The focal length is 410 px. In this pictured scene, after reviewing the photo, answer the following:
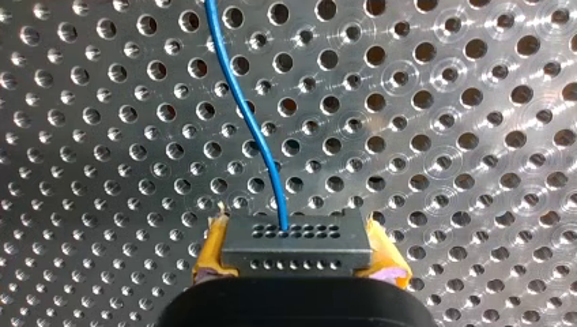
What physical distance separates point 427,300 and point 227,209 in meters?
0.120

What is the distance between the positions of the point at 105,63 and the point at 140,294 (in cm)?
13.9

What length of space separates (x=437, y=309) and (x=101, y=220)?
7.65 inches

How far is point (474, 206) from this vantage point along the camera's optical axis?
19.8 centimetres

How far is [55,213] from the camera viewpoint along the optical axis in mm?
236

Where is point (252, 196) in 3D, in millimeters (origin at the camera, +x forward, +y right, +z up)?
(213, -20, -11)

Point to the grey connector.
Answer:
[297,241]

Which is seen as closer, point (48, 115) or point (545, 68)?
point (545, 68)

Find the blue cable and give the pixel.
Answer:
(248,116)

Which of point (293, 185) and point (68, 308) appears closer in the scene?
point (293, 185)

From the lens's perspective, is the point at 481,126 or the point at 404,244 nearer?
the point at 481,126

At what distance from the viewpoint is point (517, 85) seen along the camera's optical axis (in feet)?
0.567

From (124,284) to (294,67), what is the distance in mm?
169

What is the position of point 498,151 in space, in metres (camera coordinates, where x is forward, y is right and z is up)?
(0.186, 0.094, 0.010)

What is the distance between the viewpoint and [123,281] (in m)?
0.251

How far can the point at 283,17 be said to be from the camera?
0.177 m

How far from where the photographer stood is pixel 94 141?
213 mm

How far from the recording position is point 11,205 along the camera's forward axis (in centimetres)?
24.2

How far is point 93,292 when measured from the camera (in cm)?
25.8
